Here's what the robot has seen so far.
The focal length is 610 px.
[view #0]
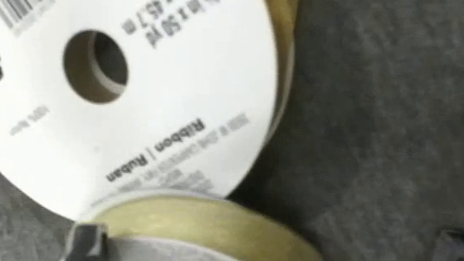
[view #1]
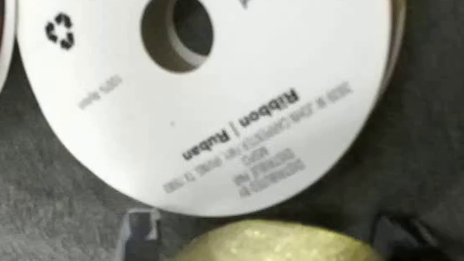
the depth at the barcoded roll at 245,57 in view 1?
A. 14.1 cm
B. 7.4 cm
A
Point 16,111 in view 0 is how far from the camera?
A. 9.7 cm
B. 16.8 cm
B
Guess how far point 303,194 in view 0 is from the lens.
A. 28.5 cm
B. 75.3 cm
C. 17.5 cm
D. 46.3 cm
C
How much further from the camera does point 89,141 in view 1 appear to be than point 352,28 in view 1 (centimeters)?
3.2 cm
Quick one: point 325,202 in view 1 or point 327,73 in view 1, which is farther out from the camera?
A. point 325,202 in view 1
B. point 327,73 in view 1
A
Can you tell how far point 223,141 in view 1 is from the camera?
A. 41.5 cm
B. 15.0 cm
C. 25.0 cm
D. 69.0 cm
B
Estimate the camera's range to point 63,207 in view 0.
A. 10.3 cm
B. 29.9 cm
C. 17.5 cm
C
